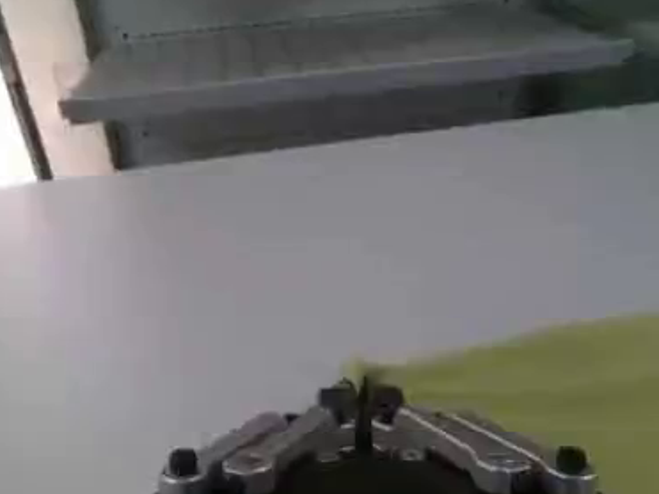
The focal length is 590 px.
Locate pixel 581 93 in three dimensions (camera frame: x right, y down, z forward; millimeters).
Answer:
(489, -298, 1141)

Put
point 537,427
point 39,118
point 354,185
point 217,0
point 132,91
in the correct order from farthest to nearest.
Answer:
point 39,118, point 217,0, point 132,91, point 354,185, point 537,427

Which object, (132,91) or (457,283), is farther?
(132,91)

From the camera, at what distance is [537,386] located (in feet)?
0.745

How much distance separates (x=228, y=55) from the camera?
1.024 metres

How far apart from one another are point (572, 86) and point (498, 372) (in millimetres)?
1091

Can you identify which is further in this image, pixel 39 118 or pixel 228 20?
pixel 39 118

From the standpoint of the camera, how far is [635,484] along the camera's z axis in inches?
7.39

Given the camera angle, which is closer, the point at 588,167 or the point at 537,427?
the point at 537,427

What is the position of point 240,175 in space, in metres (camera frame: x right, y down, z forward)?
(-0.064, -0.051, 0.420)

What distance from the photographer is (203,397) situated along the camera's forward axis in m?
0.233

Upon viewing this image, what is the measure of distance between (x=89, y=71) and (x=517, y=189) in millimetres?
848

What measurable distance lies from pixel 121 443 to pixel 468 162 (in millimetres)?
297

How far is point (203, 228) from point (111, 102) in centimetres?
60.1

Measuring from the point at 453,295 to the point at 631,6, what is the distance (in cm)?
90.4

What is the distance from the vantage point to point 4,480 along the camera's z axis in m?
0.203

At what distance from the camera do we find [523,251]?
0.312m

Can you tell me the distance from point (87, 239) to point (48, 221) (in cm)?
4.4

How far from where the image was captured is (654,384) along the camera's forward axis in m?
0.224

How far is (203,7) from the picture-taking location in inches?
45.88

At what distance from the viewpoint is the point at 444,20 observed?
3.791 feet

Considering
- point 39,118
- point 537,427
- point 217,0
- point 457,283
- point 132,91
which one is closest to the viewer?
point 537,427

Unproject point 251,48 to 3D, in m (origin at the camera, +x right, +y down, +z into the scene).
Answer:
(-0.140, -0.354, 1.050)
